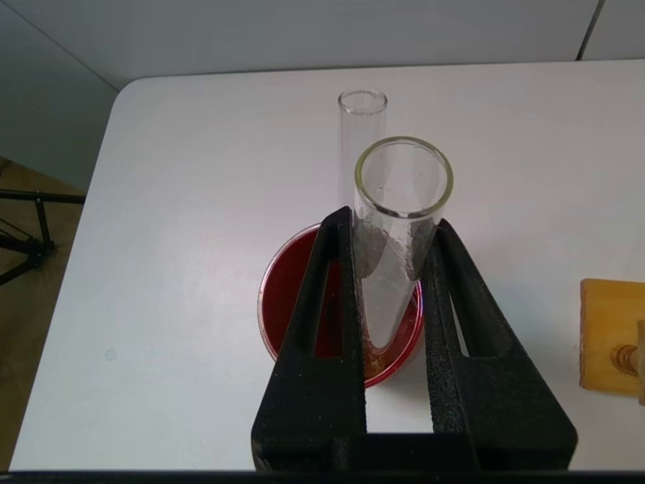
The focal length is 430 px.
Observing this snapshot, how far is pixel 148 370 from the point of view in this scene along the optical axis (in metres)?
0.332

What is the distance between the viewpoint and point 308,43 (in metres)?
0.327

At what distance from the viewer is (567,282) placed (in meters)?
0.262

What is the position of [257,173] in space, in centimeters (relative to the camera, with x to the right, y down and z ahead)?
(-5.1, -5.5, 35.0)

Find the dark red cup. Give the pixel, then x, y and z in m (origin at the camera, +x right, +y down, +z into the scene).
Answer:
[285, 290], at (-0.019, 0.026, 0.234)

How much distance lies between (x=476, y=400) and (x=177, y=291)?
305 mm

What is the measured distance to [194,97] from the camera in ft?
1.282

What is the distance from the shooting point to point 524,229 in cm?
27.8

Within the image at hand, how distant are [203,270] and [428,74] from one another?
0.757 feet

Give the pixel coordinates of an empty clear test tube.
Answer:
(402,202)

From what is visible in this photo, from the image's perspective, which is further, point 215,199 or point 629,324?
point 215,199

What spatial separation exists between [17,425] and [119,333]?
126.9 centimetres

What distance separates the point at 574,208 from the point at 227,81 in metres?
0.297

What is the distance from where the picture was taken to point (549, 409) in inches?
2.69

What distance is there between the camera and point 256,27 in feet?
1.040

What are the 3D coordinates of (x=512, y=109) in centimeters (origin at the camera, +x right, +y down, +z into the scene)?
(13.6, -9.5, 30.1)

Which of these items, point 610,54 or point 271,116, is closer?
point 610,54

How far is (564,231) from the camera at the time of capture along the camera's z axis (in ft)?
0.887

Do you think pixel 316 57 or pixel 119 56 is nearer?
pixel 316 57
